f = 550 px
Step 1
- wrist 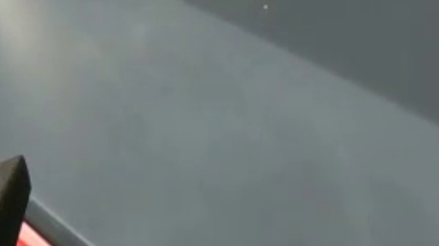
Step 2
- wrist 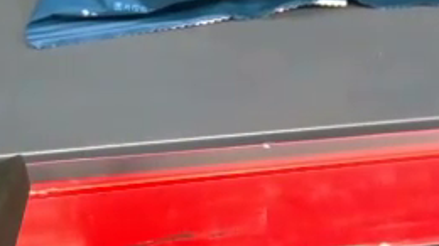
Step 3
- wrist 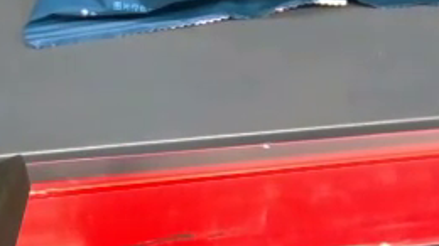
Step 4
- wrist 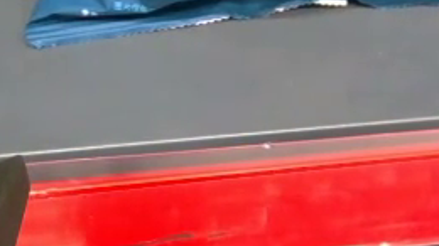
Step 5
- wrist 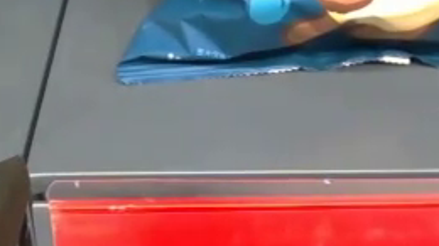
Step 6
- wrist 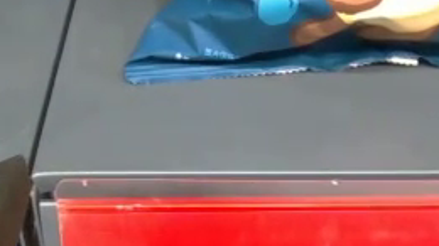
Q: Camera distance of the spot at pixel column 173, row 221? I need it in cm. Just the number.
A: 19.1
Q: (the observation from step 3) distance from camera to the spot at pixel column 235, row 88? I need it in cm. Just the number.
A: 19.7
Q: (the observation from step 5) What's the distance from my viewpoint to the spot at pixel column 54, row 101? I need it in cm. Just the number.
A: 22.4
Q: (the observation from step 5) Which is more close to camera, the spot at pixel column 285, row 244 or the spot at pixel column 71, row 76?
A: spot at pixel column 285, row 244
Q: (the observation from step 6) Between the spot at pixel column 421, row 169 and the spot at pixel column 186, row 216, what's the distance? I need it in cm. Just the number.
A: 8.7
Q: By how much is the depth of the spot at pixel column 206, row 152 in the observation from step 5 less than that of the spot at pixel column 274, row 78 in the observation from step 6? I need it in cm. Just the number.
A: 3.2
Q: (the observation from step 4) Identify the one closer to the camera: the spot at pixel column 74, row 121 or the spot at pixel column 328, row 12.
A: spot at pixel column 74, row 121
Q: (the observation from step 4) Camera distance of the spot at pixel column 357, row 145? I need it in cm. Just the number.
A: 18.4
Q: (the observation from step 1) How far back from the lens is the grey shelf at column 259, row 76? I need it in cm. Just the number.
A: 26.2
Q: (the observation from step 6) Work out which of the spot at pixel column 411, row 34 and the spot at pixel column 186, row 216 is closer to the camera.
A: spot at pixel column 186, row 216
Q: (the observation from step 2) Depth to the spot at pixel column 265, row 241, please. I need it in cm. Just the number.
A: 19.2
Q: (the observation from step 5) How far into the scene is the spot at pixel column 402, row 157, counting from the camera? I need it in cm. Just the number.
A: 20.5
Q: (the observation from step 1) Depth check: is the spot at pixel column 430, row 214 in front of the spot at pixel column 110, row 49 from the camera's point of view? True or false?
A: True.
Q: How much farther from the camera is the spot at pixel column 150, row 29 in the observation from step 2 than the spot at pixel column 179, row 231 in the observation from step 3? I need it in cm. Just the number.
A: 3.0
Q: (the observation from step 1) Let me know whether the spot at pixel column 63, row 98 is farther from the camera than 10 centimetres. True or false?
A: True.
